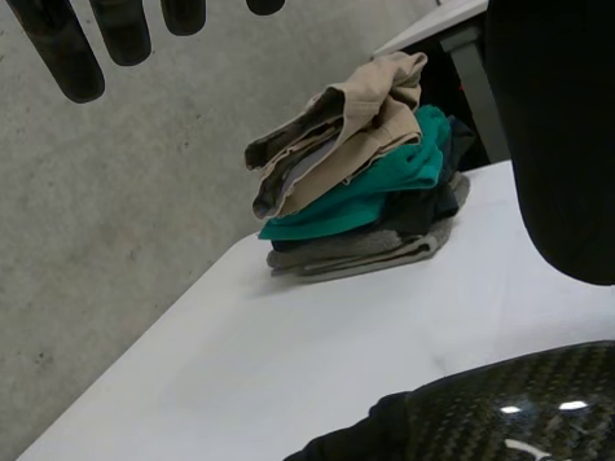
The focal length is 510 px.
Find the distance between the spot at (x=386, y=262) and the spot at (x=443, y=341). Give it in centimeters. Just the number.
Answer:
16.9
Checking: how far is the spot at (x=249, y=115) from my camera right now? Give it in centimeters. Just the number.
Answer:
110.6
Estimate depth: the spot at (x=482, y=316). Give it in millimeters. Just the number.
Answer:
437
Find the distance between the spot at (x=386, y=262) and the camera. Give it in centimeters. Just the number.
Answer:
59.0
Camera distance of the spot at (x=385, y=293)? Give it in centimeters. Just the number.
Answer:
54.4
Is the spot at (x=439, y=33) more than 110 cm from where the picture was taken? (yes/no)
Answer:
yes
